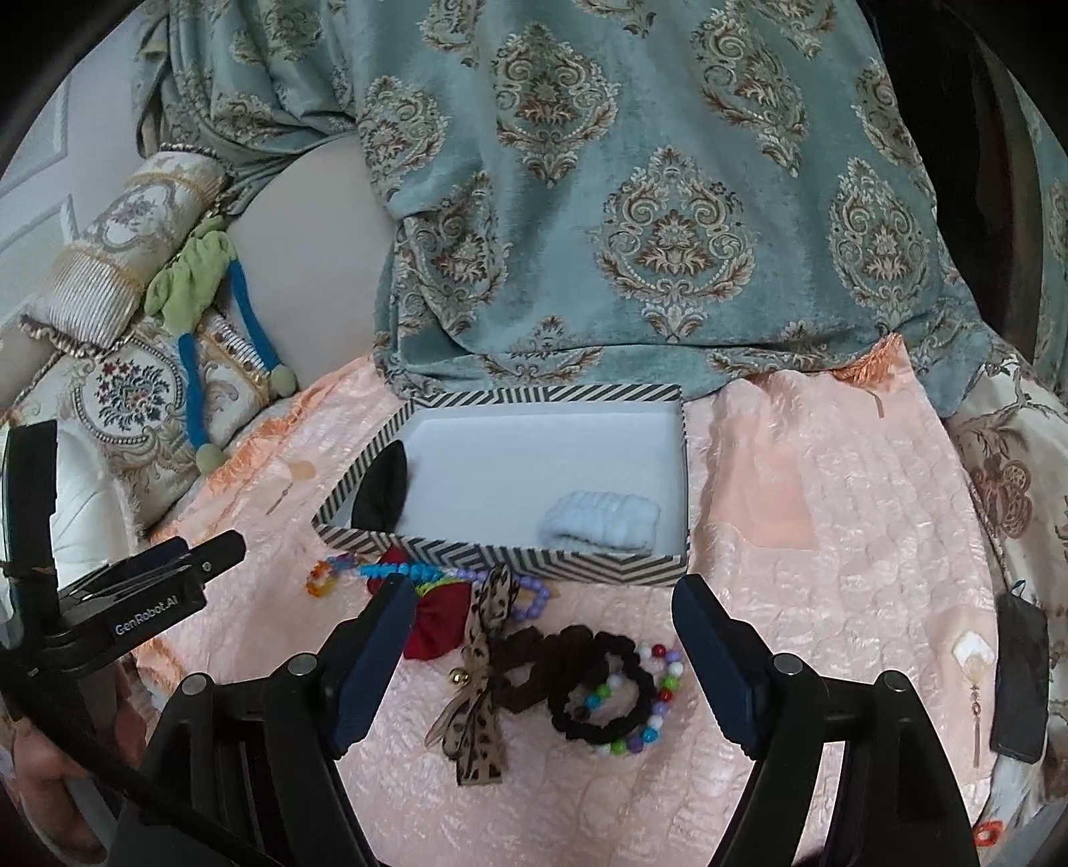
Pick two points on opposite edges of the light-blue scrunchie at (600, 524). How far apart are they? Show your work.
Real span ≈ 8.2 cm
Opposite edges: (545, 516), (657, 525)
Span in the image = √((657 − 545)² + (525 − 516)²) = 112 px
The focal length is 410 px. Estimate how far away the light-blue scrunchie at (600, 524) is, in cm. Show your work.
Depth = focal length × real span ÷ span in the image = 410 × 8.2 ÷ 112 = 30.0 cm
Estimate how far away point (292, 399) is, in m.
0.803
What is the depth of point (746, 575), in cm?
26.2
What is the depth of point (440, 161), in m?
0.471
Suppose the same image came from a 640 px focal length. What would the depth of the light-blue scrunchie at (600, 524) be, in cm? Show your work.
Depth = focal length × real span ÷ span in the image = 640 × 8.2 ÷ 112 = 46.9 cm
